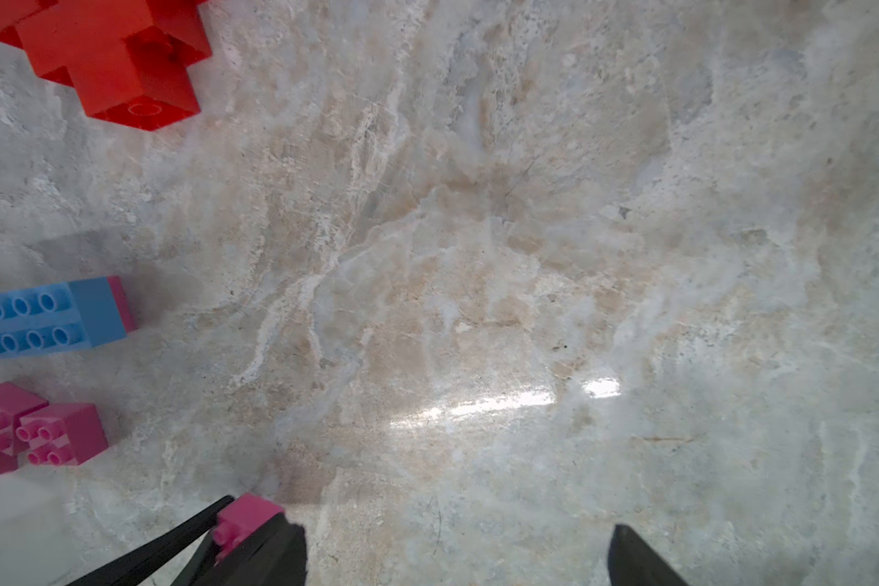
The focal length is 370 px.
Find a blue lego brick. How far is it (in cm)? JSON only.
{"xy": [60, 316], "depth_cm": 18.5}
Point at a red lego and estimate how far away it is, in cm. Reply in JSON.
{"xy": [63, 434], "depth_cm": 23.2}
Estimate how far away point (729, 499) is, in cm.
20.5
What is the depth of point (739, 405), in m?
0.191
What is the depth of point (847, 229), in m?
0.165
